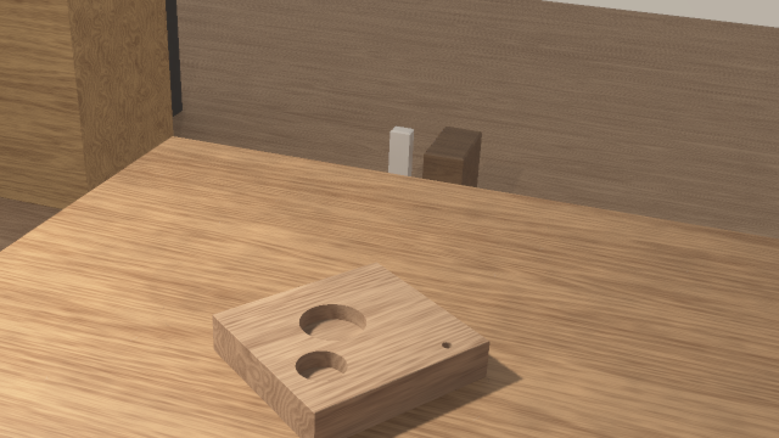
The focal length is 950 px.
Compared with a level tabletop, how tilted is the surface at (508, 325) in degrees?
0
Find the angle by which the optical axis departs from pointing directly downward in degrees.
64
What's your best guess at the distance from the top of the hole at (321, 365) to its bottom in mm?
14
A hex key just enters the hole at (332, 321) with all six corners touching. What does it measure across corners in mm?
53
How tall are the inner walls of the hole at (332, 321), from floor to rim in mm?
14
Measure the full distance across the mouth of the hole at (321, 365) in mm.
38
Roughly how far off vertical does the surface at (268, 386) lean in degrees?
0
